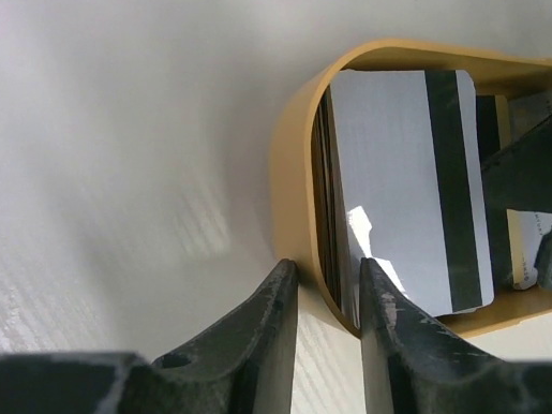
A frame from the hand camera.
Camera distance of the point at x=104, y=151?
Its depth is about 15.7 centimetres.
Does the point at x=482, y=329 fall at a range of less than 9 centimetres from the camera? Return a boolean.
false
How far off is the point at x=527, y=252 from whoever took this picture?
The point at x=527, y=252 sits about 18.1 centimetres away.
